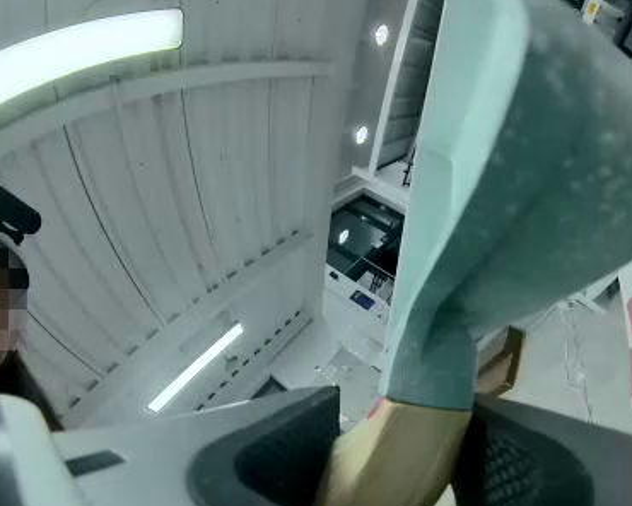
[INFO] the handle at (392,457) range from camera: 0.06 m
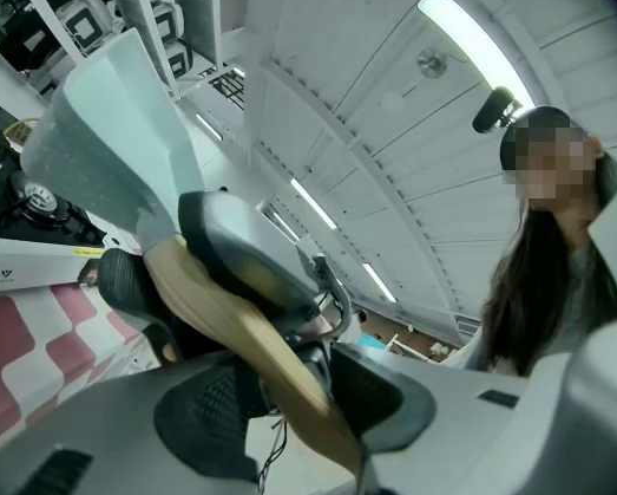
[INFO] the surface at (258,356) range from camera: 0.07 m
